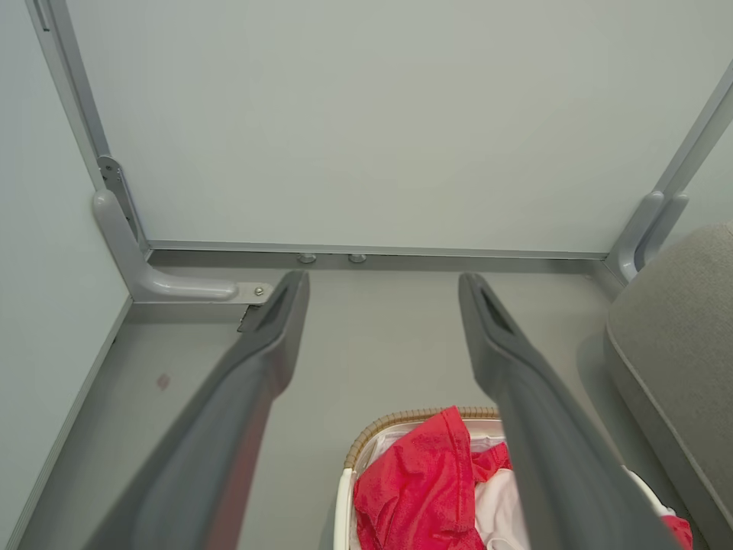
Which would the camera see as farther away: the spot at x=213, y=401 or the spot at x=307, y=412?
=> the spot at x=307, y=412
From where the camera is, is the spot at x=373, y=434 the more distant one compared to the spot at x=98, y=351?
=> no
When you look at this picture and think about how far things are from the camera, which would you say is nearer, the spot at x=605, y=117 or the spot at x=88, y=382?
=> the spot at x=88, y=382
